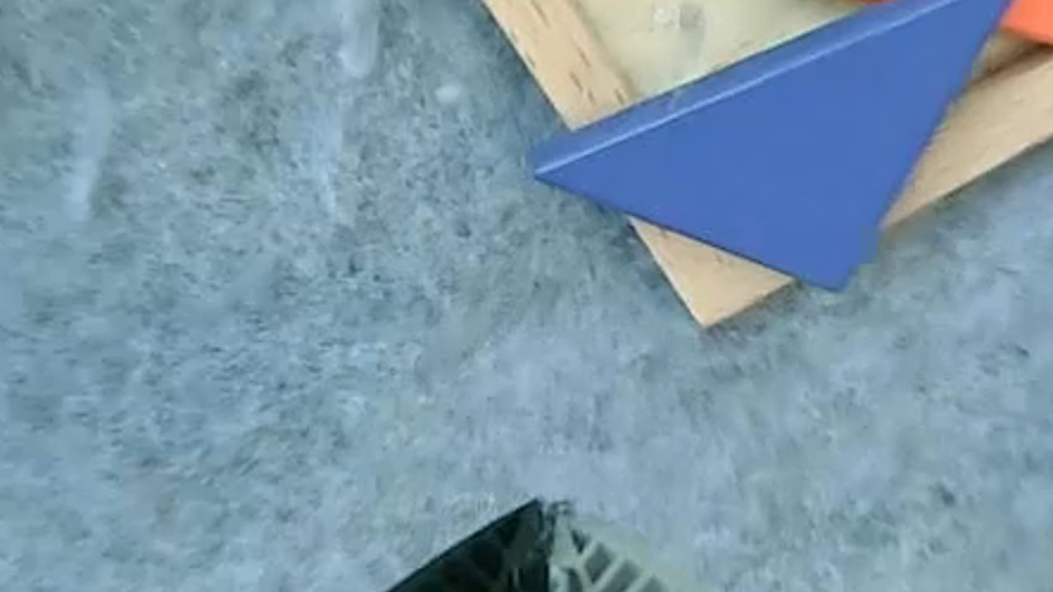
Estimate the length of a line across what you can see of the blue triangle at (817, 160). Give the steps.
Actual size ≈ 3.2 cm
Endpoints: (772, 51), (859, 262)
Apparent size = √((859 - 772)² + (262 - 51)²) = 228 px
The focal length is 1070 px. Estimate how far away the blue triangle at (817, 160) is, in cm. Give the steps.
Distance = focal length × actual size / apparent size = 1070 × 3.2 / 228 = 15.0 cm
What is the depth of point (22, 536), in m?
0.185
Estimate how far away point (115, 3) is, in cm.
14.3
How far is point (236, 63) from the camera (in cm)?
14.7
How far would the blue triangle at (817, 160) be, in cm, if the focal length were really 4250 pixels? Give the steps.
Distance = focal length × actual size / apparent size = 4250 × 3.2 / 228 = 59.6 cm
